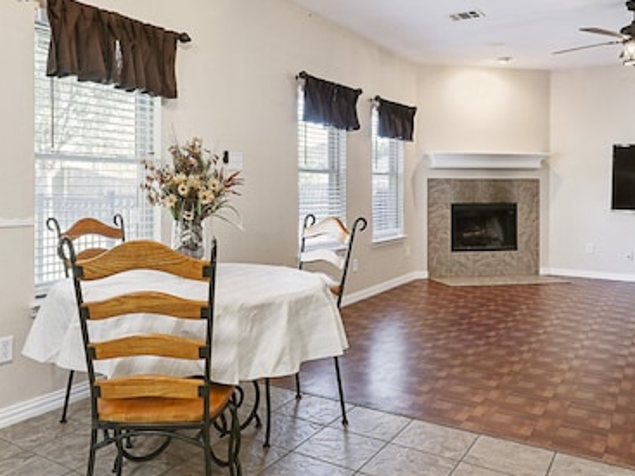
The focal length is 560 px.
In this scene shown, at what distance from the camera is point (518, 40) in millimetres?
6000

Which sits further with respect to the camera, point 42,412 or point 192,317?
point 42,412

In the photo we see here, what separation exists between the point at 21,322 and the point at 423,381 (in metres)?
2.32

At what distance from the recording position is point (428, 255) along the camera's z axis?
7.41m

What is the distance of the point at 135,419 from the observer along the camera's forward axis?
5.89ft

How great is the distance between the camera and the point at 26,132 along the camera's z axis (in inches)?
106

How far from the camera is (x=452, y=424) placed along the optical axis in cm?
296

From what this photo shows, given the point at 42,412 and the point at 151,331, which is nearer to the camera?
the point at 151,331

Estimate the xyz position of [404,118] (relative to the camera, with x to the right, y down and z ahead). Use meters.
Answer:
(0.99, -1.40, 6.56)

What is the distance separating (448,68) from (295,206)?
3684 millimetres

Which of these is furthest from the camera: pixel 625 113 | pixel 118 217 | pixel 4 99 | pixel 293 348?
pixel 625 113

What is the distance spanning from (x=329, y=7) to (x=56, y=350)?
3762 millimetres

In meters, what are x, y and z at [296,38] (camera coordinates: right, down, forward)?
(-0.19, -1.73, 4.75)

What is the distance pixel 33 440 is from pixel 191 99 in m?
2.19

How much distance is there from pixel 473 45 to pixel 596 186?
269 cm

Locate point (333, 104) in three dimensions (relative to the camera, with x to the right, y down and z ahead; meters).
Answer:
(0.13, -1.22, 5.08)

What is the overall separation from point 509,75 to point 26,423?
6.95 meters

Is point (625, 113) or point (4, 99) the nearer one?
point (4, 99)

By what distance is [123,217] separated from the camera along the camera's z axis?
3346 mm

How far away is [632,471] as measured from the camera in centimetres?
253

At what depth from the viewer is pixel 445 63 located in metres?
7.16

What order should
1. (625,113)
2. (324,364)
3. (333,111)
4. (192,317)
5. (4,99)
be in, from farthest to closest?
(625,113) → (333,111) → (324,364) → (4,99) → (192,317)

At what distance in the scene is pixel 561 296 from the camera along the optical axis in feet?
20.8
